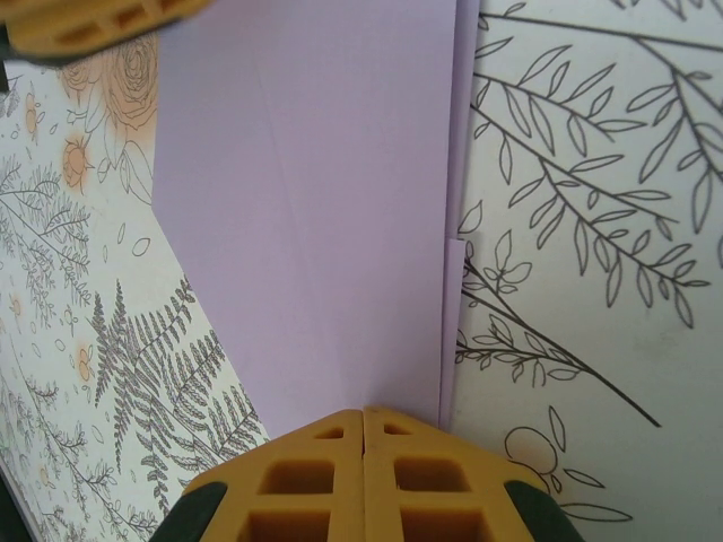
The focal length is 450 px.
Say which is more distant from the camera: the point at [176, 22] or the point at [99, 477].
point at [99, 477]
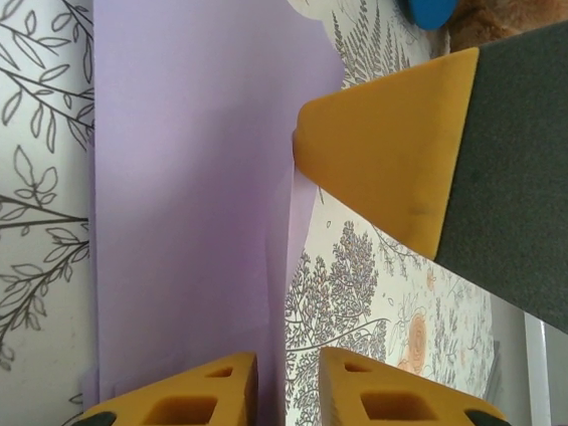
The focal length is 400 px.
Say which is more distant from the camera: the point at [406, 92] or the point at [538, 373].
point at [538, 373]
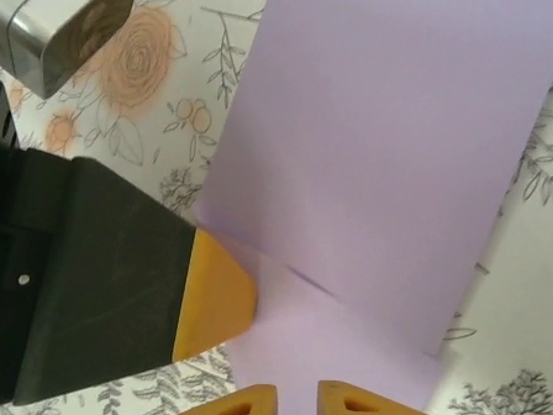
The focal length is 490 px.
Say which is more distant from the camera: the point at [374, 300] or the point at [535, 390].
point at [374, 300]
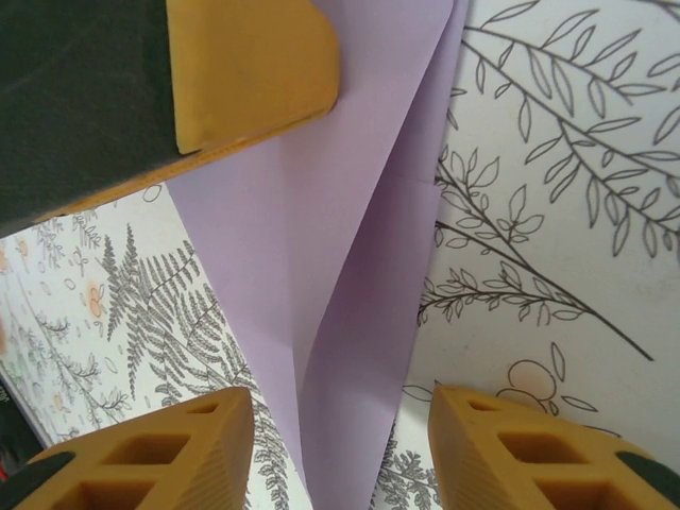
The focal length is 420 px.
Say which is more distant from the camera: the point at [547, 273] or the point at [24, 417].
point at [24, 417]
